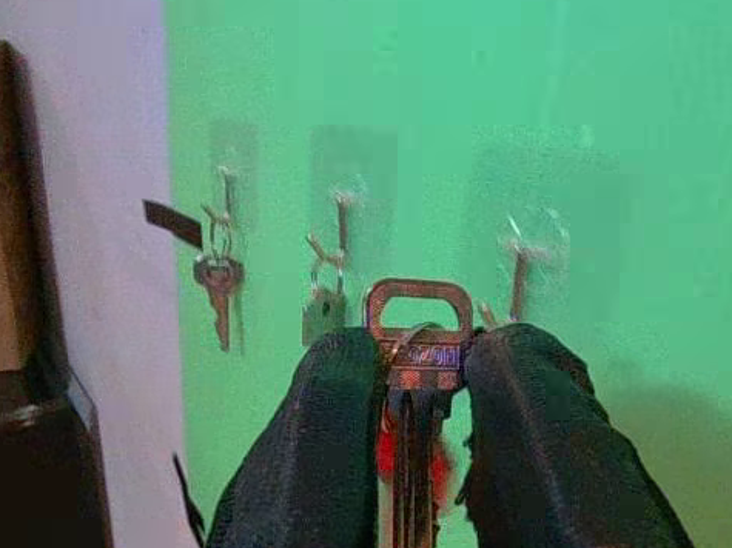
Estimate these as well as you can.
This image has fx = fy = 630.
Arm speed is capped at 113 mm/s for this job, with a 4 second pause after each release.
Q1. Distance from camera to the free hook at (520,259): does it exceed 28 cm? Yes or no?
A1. No

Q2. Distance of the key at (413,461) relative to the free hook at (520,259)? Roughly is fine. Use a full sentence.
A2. In the real scene, the free hook at (520,259) and the key at (413,461) are separated by 6 cm, point to point.

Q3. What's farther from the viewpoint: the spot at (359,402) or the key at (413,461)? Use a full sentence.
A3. Out of the spot at (359,402) and the key at (413,461), the one further from the camera is the key at (413,461).

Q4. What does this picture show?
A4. Two dark gripper fingers hold a key with a metal loop at its top in front of a green wall, where hooks hold other small metal items.

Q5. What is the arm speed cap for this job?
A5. 113 mm/s

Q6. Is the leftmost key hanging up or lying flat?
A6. It is hanging up.

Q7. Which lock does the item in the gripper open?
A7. Can't tell from the photo.

